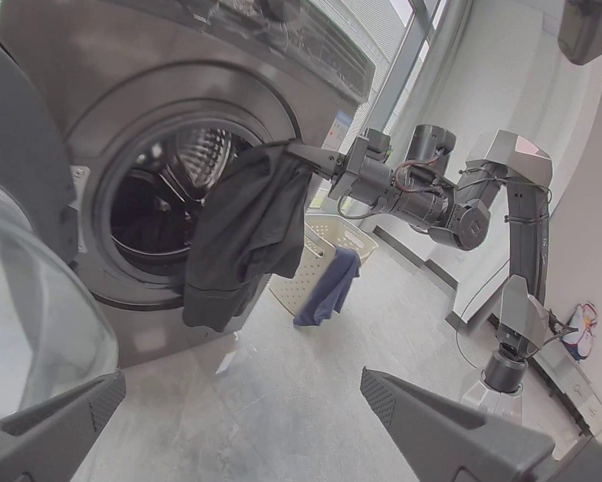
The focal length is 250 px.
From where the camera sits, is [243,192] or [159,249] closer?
[243,192]

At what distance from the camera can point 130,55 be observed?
0.595 ft

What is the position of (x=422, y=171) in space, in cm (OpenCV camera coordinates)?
(15.3, -8.4, 30.5)

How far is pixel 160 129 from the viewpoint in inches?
10.12

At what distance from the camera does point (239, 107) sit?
32.6cm

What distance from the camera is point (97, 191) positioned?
0.789 feet

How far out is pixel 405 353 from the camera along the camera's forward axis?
117.3cm

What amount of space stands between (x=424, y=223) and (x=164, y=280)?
1.411ft

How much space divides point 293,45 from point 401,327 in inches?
56.05

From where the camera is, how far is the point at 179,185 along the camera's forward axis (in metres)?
0.632

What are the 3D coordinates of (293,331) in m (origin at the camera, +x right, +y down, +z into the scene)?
(-0.020, 0.344, 0.935)

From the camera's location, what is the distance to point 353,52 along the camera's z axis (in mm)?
398

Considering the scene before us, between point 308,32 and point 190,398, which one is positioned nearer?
point 308,32

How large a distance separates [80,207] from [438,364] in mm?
1610

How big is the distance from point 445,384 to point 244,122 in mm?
1452

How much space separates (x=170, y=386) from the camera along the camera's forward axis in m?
0.524

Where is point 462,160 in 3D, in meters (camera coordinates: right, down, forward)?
(1.413, -0.675, 2.016)

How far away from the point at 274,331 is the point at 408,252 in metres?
2.035

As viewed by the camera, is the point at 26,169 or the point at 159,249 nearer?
the point at 26,169

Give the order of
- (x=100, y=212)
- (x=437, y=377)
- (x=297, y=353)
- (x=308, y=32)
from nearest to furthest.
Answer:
(x=100, y=212) → (x=308, y=32) → (x=297, y=353) → (x=437, y=377)

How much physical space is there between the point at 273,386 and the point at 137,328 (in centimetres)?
44.8

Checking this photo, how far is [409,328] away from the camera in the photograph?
4.630 feet

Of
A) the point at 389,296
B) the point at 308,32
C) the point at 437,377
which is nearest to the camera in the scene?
the point at 308,32
